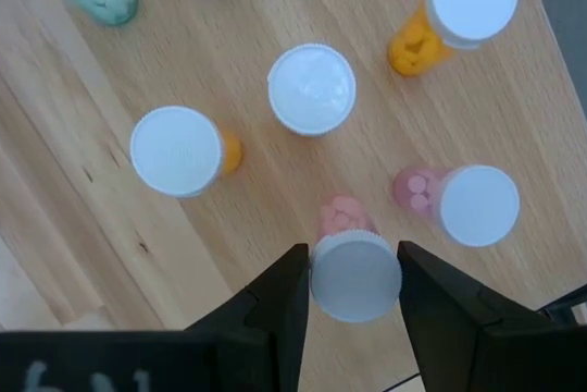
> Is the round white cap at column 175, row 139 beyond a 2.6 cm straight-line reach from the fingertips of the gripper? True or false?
True
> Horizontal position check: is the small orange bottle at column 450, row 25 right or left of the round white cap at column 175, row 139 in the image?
Right
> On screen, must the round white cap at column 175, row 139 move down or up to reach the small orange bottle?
Up
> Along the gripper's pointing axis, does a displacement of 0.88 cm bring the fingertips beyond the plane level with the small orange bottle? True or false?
False
